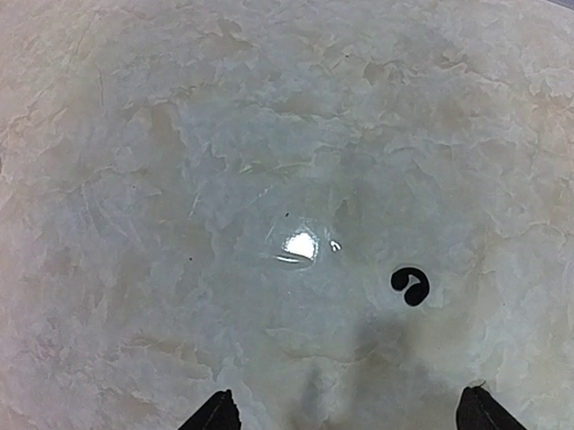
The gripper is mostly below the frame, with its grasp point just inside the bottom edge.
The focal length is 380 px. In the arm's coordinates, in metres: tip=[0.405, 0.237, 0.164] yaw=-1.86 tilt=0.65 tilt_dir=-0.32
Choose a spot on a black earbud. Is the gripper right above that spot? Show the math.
Black earbud: pixel (410, 285)
Where the gripper would land: (342, 344)
Error right in the picture ≈ 0.048 m
Error up in the picture ≈ 0.039 m
Picture right, in the arm's axes = (cos(yaw), sin(yaw)) = (cos(-1.86), sin(-1.86)) = (-0.285, -0.958)
Picture up, in the arm's axes = (-sin(yaw), cos(yaw)) = (0.958, -0.285)
Move = error right · picture right + error up · picture up = 0.048 · (-0.285, -0.958) + 0.039 · (0.958, -0.285) = (0.024, -0.057) m
New position = tip + move = (0.405, 0.237) + (0.024, -0.057) = (0.429, 0.180) m
Distance to move = √(0.024² + (-0.057)²) = 0.062 m
Lined up (within 0.02 m)? 0.062 ≥ 0.02, so no
